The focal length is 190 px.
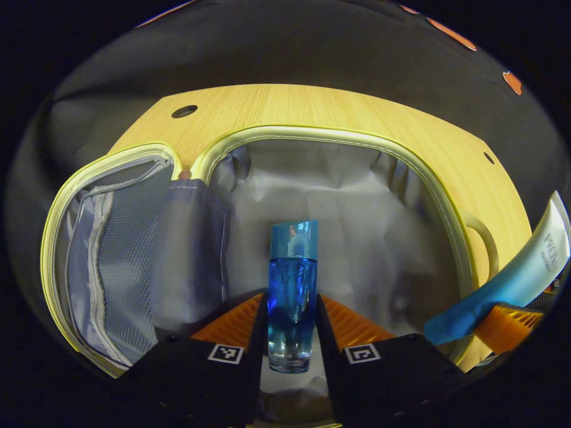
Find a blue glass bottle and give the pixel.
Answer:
(292, 285)

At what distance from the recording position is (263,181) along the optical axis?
21.4 cm

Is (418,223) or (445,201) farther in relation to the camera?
(418,223)

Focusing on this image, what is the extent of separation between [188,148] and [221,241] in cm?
20.4

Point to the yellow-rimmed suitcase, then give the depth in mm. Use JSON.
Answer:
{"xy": [448, 208], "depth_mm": 134}

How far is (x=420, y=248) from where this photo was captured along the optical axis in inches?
6.50

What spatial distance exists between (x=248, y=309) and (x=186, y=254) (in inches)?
2.27

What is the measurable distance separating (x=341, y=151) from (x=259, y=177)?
0.320 feet

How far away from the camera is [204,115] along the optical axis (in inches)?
12.20

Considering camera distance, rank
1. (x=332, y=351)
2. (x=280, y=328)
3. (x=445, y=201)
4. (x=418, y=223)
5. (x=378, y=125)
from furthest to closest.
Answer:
(x=378, y=125) → (x=418, y=223) → (x=445, y=201) → (x=280, y=328) → (x=332, y=351)

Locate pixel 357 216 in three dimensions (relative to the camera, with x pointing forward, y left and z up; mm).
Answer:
(205, -82, -3)

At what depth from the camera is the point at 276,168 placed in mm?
207

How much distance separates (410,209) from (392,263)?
2.98 inches

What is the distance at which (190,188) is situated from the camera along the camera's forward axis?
12.6cm

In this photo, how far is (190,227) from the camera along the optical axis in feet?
0.376

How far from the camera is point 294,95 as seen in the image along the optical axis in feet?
1.153

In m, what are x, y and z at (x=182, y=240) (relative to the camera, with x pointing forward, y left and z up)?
(0.108, 0.066, -0.019)

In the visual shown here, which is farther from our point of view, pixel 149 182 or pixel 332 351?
pixel 149 182

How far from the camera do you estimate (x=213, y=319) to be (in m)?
0.097
